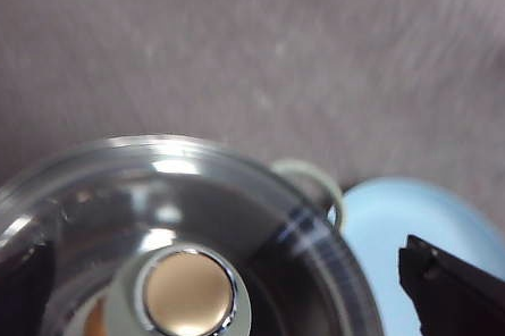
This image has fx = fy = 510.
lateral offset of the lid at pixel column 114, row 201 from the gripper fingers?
left by 7.1 centimeters
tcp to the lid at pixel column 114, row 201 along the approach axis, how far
approx. 17.1 centimeters
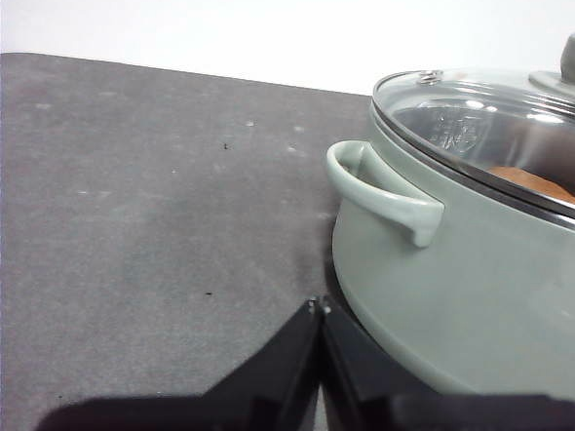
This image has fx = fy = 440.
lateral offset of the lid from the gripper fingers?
right by 16.3 centimeters
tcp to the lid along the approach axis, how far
approx. 21.7 centimeters
